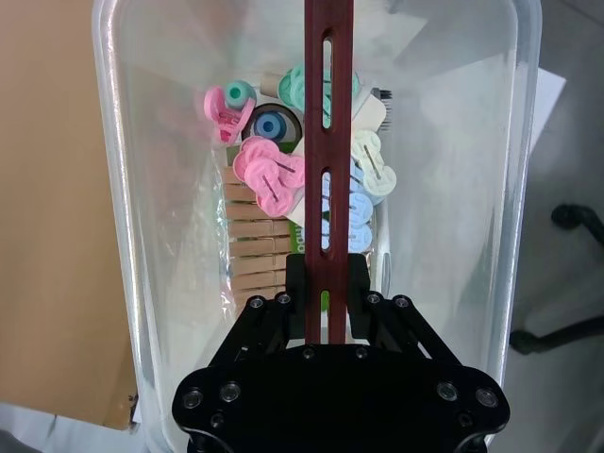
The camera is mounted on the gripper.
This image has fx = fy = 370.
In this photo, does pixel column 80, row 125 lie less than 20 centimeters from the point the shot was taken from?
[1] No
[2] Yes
[1] No

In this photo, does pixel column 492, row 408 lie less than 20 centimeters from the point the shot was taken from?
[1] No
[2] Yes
[2] Yes

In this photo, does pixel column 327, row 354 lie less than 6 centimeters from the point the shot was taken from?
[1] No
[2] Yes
[1] No

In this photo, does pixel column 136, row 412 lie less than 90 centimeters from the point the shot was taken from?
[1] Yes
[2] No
[1] Yes

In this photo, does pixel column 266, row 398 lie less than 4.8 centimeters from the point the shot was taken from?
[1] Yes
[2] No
[2] No

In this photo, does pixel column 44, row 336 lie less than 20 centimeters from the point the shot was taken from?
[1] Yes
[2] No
[2] No

